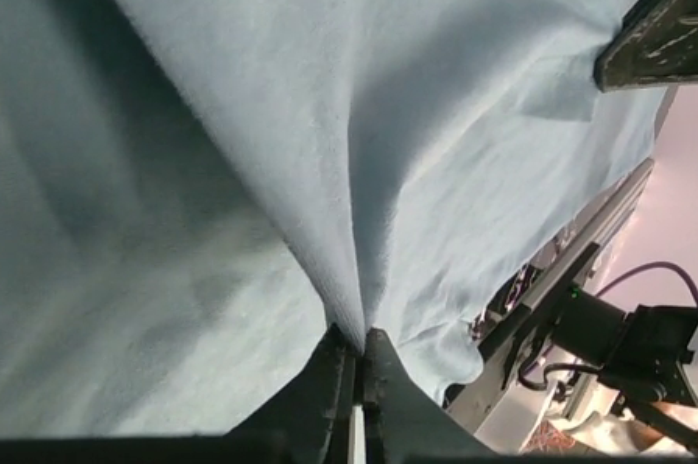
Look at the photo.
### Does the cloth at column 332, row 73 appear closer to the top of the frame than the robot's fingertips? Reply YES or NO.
YES

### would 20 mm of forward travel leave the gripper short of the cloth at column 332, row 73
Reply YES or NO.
YES

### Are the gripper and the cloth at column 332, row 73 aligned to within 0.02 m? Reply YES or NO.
NO

